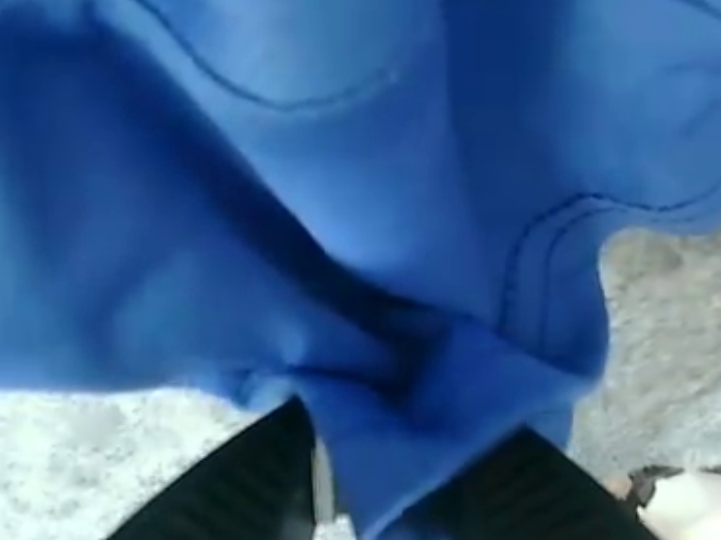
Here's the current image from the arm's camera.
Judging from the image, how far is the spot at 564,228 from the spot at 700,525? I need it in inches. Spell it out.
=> five inches
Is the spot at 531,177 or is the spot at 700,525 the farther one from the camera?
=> the spot at 700,525
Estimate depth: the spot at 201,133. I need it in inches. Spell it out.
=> four inches
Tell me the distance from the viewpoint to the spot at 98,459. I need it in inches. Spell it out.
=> six inches
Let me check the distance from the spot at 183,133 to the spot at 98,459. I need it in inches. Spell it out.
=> three inches
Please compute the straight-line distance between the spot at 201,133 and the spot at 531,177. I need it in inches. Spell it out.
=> two inches
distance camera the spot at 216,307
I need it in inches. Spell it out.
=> five inches
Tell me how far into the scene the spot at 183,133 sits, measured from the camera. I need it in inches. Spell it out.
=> four inches
